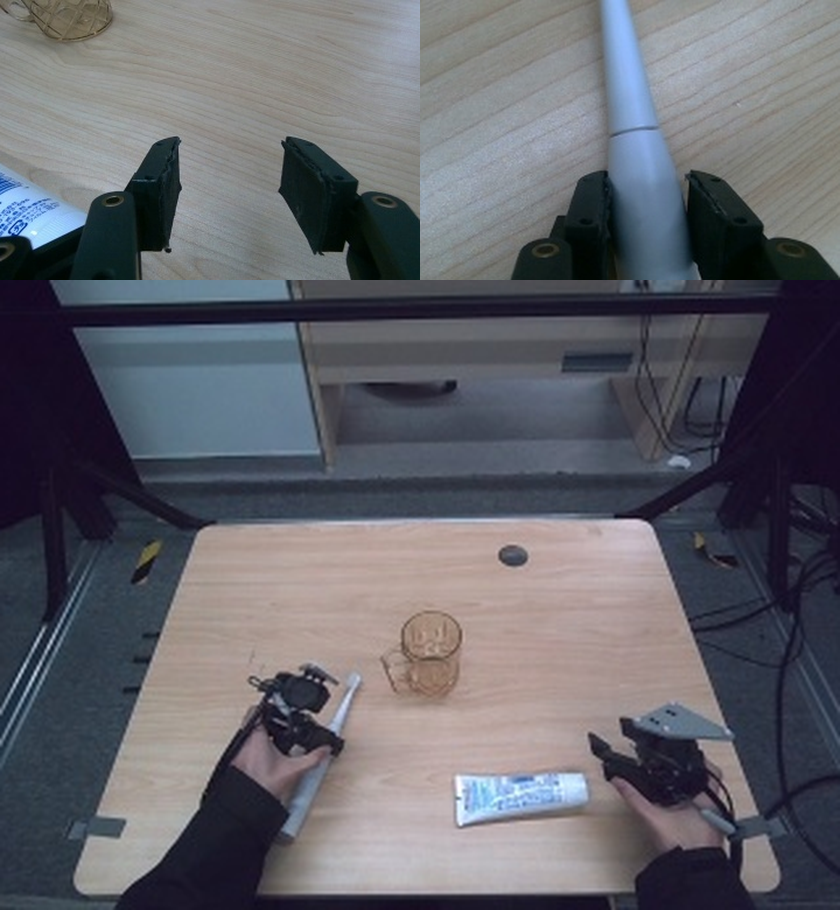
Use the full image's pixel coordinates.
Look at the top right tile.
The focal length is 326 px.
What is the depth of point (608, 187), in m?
0.091
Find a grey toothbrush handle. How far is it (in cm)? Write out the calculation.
Location: (649, 247)
Edges: (612, 186), (675, 176)
Size in the image = sqrt((675 - 612)^2 + (186 - 176)^2) = 64 px
Physical size: about 1.8 cm
Distance = focal length * physical size / size in the image = 326 * 1.8 / 64 = 9.2 cm
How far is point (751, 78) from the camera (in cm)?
11.8
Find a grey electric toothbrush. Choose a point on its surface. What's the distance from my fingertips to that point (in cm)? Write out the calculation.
Where the fingertips would meet: pixel (643, 185), depth: about 11.2 cm
Grey electric toothbrush: pixel (643, 203), depth: about 8.5 cm
Forward = object depth - fingertip depth = 8.5 - 11.2 = -2.7 cm
Right of the fingertips: about -0.2 cm
Down from the fingertips: about 0.4 cm
Straight-line distance = sqrt(forward^2 + right^2 + down^2) = sqrt((-2.7)^2 + (-0.2)^2 + 0.4^2) = 2.7 cm
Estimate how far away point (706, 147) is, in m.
0.116
